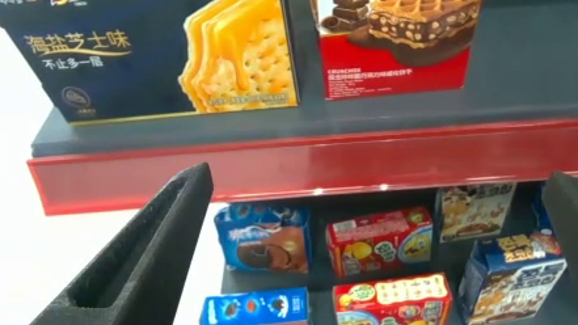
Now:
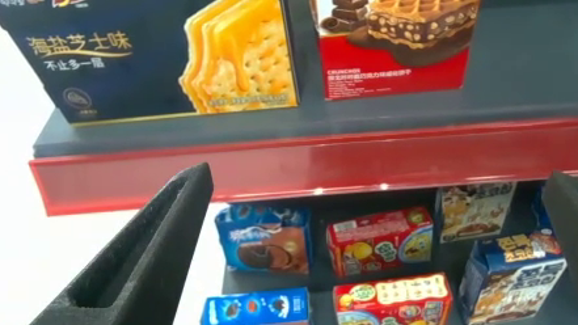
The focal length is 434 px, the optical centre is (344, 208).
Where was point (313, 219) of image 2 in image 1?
[313, 219]
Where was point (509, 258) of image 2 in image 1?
[509, 259]
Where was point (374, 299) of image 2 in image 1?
[373, 299]
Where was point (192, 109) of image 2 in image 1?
[191, 108]
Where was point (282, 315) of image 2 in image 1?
[281, 314]
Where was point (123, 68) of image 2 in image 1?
[122, 67]
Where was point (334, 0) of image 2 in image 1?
out of view
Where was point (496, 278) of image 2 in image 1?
[496, 278]
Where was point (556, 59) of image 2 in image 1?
[557, 59]
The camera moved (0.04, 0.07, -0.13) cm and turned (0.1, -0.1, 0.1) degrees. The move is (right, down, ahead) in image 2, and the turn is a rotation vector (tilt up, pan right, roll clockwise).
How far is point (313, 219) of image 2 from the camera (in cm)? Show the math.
Same point in image 1: (313, 219)
Lens distortion: small
Without the rotation = (313, 219) rotated by (-0.1, 0.1, -0.1) degrees = (314, 220)
Parallax in x = 314 - 313 = 1 px, too small to triangulate
Depth by eye ≈ 63.3 cm
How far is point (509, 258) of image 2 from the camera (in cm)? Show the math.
Same point in image 1: (509, 259)
Lens distortion: small
Without the rotation = (509, 259) rotated by (-0.1, 0.1, -0.1) degrees = (510, 260)
Parallax in y = 260 - 258 = 2 px, too small to triangulate
Depth by eye ≈ 49.4 cm
